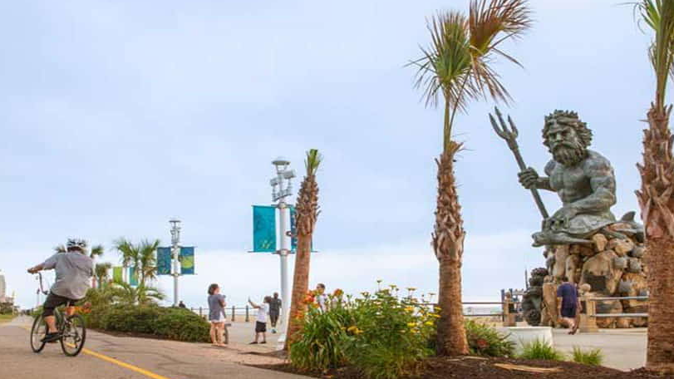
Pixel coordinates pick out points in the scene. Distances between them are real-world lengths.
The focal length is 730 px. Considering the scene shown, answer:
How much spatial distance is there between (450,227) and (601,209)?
14397 millimetres

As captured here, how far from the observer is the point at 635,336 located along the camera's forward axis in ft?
59.0

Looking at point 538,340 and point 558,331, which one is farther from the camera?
point 558,331

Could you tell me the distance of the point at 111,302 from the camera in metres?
34.8

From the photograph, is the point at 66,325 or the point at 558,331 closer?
the point at 66,325

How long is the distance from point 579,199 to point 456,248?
14.7 m

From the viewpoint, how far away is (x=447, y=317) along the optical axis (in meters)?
11.4

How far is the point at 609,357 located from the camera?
12349 millimetres

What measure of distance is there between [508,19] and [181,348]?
32.5ft

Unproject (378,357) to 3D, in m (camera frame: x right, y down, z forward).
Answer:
(0.55, 2.23, 9.58)

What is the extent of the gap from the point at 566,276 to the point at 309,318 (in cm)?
1567

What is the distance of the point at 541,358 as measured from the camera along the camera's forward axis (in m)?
11.2

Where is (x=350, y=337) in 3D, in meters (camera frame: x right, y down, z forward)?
(0.19, 2.13, 10.38)

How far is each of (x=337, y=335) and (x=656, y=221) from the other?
4982 millimetres

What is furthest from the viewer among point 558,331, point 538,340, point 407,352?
point 558,331

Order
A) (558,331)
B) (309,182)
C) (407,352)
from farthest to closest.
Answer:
(558,331) → (309,182) → (407,352)

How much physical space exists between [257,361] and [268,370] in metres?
2.45

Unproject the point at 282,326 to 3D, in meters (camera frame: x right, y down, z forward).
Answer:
(-1.62, 4.05, 21.50)

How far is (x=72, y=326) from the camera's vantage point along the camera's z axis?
12.7m

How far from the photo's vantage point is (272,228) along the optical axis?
2374cm

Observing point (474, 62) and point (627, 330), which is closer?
point (474, 62)

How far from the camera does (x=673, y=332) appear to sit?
309 inches

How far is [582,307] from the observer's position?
2259 centimetres
